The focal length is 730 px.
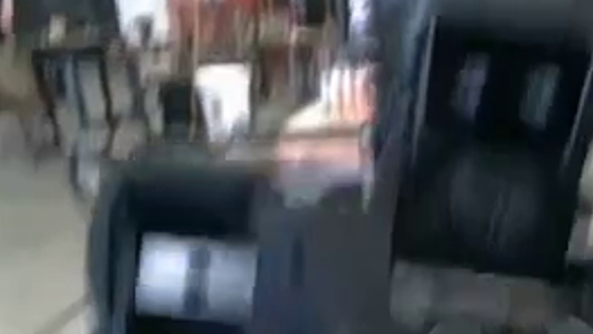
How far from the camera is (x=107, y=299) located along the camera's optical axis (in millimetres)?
191

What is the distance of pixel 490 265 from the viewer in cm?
18.6

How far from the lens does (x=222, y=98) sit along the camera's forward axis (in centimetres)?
525.7

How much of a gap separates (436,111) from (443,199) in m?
0.02

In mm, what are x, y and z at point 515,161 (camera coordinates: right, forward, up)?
(57, 185, 2)

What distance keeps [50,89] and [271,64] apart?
151.1cm

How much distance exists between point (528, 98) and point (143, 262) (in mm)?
106

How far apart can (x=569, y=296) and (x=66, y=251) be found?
4.20 meters

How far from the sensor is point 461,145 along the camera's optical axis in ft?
0.61

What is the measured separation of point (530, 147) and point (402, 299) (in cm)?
5.2

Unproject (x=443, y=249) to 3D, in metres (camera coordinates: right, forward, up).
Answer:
(0.038, 0.187, -0.021)

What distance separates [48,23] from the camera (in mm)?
5377

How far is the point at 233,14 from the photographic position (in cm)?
515.2

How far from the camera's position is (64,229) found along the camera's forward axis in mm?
4531

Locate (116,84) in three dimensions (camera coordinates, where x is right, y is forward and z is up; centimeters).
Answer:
(-116.8, 539.1, 54.0)

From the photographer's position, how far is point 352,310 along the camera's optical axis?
15.5 cm

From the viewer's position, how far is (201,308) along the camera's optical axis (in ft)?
0.64

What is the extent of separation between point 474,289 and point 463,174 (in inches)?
1.19
